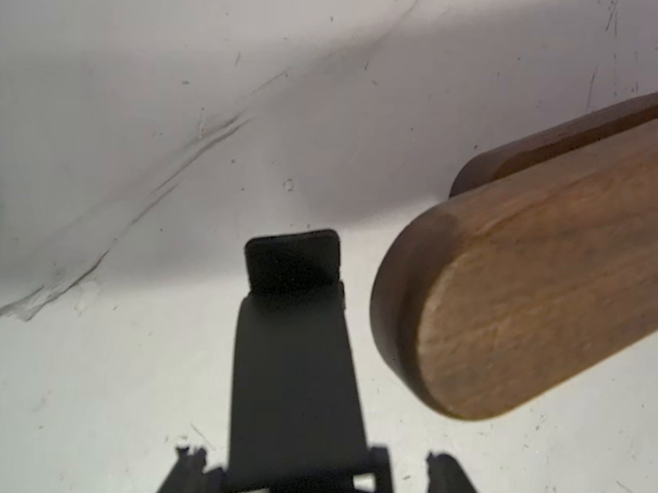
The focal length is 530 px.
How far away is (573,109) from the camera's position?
9.04 inches

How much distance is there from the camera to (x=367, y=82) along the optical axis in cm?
20.1

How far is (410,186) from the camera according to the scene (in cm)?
20.9

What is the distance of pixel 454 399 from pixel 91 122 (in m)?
0.139

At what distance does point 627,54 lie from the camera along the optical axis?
0.237m

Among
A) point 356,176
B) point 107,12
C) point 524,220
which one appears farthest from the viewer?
point 356,176

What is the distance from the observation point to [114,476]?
0.184 meters

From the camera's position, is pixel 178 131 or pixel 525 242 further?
pixel 178 131

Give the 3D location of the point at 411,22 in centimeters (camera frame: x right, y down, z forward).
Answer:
(3.3, -8.5, 20.5)

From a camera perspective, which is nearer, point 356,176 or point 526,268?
point 526,268

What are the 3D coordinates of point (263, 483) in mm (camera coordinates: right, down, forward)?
(-9, 31, 80)

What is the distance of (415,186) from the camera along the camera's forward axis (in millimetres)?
210

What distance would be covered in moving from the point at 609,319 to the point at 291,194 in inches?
4.28

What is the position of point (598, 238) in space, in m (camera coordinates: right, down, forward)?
(0.065, -0.003, 0.130)

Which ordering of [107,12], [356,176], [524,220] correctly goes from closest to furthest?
[524,220]
[107,12]
[356,176]

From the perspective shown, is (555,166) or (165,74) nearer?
(555,166)

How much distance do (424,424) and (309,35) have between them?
0.148 m

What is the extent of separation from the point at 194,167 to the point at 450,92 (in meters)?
0.106

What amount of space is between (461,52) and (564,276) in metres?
0.117

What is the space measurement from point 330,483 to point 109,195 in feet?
0.431

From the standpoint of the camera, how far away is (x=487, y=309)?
0.123 meters

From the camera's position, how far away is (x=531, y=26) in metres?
0.221

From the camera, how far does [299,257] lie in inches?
4.42
